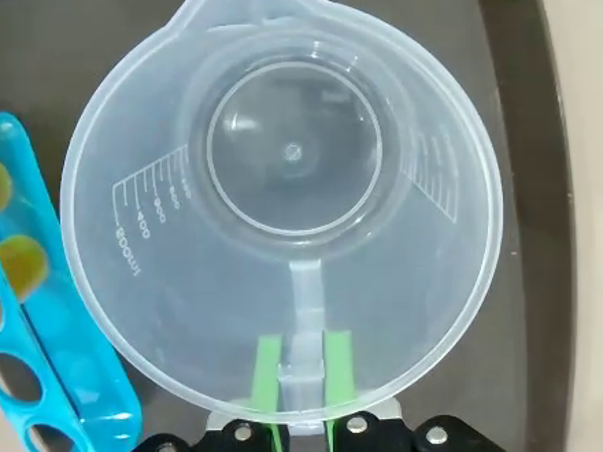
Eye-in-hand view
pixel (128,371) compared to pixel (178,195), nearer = pixel (178,195)
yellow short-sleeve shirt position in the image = can't see any yellow short-sleeve shirt
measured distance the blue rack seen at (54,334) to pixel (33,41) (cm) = 13.4
